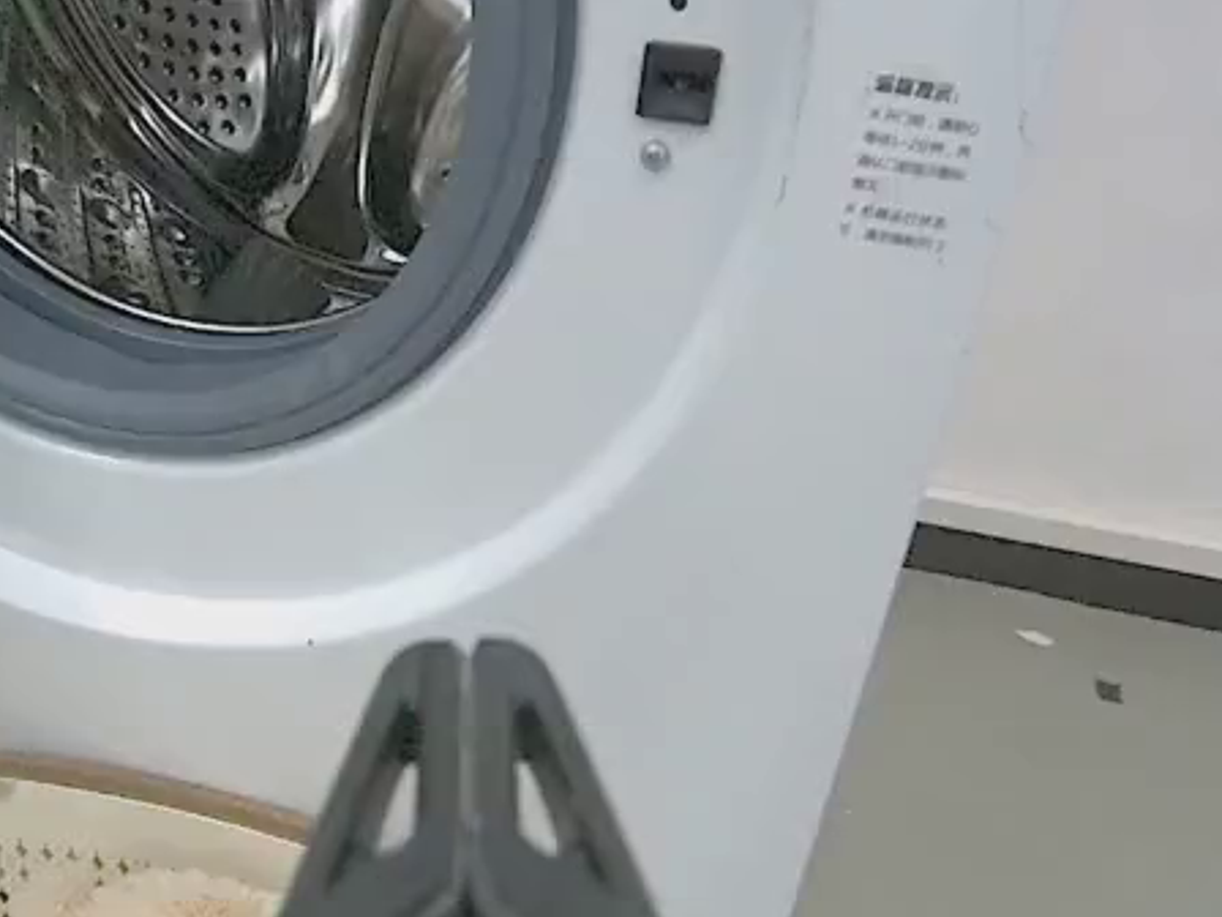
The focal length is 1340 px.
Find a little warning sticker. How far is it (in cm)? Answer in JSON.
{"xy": [915, 156], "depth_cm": 36.8}
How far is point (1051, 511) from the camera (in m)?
0.977
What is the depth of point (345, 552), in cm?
53.4
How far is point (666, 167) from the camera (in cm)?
40.9
